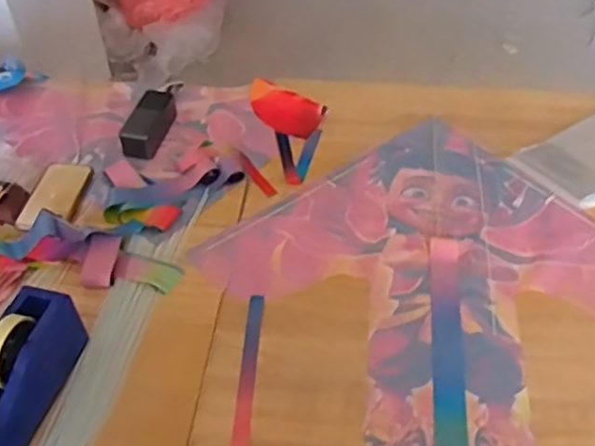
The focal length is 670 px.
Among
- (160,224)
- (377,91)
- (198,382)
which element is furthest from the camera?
(377,91)

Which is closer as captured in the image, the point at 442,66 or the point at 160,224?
the point at 160,224

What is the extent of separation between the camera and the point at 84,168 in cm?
107.4

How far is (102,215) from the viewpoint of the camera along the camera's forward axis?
102.4 cm

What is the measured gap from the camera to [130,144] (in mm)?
1091

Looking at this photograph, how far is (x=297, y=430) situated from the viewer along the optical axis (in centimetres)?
77.4

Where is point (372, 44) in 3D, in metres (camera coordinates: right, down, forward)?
(0.261, -0.622, 2.322)

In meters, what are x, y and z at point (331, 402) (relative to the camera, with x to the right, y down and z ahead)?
(0.041, 0.214, 0.800)

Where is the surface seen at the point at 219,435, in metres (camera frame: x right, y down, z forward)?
(-0.090, 0.245, 0.778)

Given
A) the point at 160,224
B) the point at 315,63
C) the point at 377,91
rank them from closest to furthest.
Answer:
the point at 160,224 → the point at 377,91 → the point at 315,63

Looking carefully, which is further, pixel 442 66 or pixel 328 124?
pixel 442 66

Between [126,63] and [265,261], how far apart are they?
1.379 meters

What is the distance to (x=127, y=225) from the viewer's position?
1.001m

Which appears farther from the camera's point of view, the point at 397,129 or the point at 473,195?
the point at 397,129

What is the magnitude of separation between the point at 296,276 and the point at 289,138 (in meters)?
0.296

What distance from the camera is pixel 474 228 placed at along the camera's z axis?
0.996 meters

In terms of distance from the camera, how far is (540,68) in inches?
84.33

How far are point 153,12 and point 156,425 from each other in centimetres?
166.4

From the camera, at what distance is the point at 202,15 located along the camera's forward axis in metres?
2.241

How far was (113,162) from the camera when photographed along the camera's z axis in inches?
43.31

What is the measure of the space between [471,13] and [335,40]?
0.503 meters

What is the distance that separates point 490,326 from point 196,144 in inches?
21.93

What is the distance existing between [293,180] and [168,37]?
1302mm
